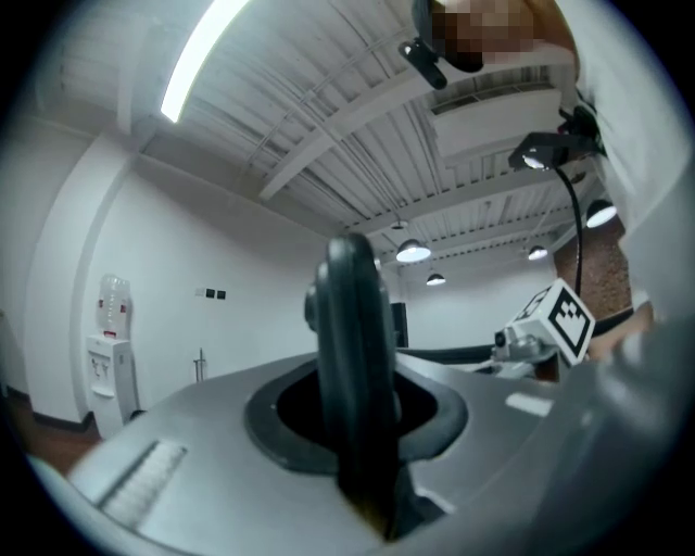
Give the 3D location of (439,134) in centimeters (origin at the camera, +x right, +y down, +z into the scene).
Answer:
(77.4, -116.1, 99.4)

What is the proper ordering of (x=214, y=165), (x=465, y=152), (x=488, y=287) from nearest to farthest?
1. (x=465, y=152)
2. (x=214, y=165)
3. (x=488, y=287)

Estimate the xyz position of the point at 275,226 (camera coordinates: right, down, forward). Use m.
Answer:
(-0.939, -0.634, 2.035)

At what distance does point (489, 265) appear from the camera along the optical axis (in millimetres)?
3828

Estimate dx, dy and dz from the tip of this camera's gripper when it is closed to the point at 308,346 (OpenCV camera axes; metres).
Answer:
(-0.523, 0.971, 2.035)

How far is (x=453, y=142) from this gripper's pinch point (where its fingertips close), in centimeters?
178.7

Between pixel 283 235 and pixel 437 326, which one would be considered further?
pixel 437 326

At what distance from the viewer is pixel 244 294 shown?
5.288 feet

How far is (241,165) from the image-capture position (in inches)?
61.67

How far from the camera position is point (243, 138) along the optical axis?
1.240 metres

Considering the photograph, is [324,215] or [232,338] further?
[324,215]

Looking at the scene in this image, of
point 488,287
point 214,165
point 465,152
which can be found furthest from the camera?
point 488,287

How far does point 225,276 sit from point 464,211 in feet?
12.250

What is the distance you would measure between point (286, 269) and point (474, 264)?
501.0 cm

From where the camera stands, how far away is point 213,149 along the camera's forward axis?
125.4 cm

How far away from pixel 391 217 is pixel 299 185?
4.960 feet

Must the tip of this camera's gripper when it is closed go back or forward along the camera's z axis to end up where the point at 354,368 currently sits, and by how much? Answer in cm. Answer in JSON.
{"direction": "back", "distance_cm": 4.7}

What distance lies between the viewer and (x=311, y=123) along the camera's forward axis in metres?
1.215

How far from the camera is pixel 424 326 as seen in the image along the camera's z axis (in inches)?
184.55

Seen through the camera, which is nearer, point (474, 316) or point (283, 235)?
point (283, 235)

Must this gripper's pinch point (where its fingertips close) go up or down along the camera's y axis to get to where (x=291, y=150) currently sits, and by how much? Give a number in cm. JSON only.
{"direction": "up", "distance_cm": 138.9}

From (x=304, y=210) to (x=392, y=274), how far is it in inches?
139.76

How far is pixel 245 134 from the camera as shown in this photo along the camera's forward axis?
118.2 cm

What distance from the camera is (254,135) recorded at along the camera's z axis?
1236 mm

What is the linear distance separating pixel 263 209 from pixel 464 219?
11.536 feet

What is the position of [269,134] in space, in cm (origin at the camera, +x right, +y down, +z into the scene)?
(-75.8, -140.1, 124.8)

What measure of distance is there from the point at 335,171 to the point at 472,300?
4.810 metres
